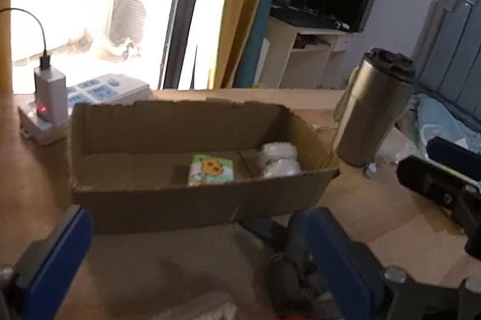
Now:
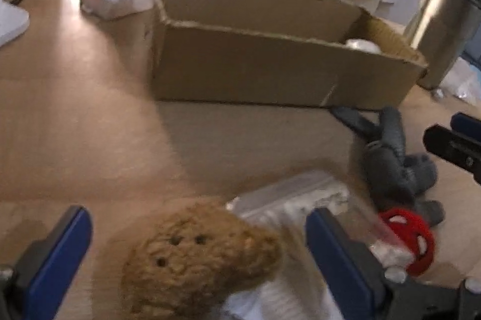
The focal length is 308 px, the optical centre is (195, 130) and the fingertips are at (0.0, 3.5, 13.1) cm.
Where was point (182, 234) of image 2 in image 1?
out of view
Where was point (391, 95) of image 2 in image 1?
[302, 201]
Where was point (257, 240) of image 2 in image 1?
out of view
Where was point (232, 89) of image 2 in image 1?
[141, 224]
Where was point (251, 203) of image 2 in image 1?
out of view
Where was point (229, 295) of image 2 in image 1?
out of view
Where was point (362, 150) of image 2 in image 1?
[268, 260]
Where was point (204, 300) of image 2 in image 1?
out of view
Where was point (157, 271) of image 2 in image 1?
out of view
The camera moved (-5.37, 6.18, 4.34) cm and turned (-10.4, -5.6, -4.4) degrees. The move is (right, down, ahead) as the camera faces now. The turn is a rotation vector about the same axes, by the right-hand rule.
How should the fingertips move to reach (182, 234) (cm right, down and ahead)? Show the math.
In image 1: out of view, so can't triangulate
Estimated depth ≈ 13.0 cm
Right of the camera ≈ -0.6 cm
Down from the camera ≈ 4.6 cm
Offset = (right, down, depth) - fingertips = (-0.6, 4.6, 13.0) - (0.0, 3.5, 13.1) = (-0.6, 1.1, -0.1) cm
If I closed now, would that point be between the fingertips? maybe
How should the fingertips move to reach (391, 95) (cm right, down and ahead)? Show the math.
In image 1: (302, 201)
Lens distortion: too large to triangulate
Estimated depth ≈ 25.8 cm
Right of the camera ≈ 19.3 cm
Down from the camera ≈ -3.5 cm
Offset = (right, down, depth) - fingertips = (19.3, -3.5, 25.8) - (0.0, 3.5, 13.1) = (19.3, -7.0, 12.7) cm
If I closed now, would that point be between the fingertips? no
